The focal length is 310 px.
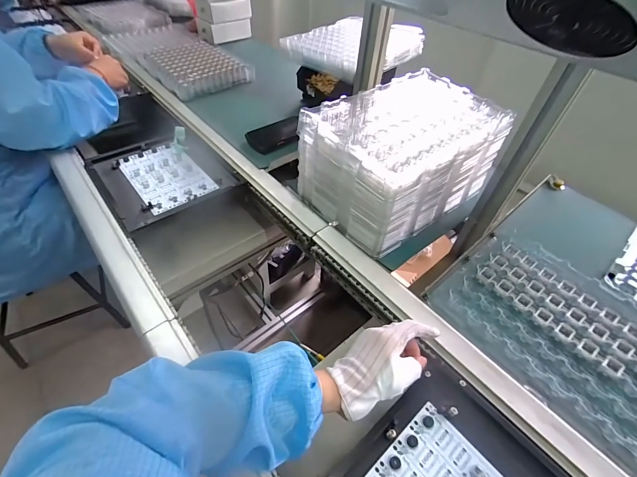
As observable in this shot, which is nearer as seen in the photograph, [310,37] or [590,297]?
[590,297]

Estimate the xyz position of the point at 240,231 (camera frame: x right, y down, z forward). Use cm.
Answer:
(-17.8, -1.7, 71.6)

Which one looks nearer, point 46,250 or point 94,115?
point 94,115

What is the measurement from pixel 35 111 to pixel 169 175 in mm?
273

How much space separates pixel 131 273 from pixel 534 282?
0.606 m

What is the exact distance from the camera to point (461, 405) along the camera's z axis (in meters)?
0.372

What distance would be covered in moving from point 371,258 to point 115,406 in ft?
1.254

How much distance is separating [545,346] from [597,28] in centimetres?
36.2

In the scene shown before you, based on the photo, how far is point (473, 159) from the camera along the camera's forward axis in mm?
547

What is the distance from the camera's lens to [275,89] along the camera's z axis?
0.895m

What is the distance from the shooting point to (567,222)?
61.2 cm

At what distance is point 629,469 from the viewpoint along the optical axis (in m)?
0.335

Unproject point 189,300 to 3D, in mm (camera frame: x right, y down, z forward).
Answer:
(-306, 148, 744)

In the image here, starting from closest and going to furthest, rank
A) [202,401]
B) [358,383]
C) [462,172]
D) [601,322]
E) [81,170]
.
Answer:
1. [202,401]
2. [358,383]
3. [601,322]
4. [462,172]
5. [81,170]

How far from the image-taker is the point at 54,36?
2.835ft

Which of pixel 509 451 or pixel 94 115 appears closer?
pixel 509 451

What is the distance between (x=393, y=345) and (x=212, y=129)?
65.6 cm

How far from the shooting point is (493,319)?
1.453 feet

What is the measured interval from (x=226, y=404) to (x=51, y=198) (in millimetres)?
783

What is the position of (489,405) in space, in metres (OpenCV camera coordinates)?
(0.204, 0.199, 0.372)

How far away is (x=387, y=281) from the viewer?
48.8cm

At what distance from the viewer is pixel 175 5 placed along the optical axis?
1303mm

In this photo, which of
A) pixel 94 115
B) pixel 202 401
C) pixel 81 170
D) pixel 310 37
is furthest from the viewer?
pixel 310 37
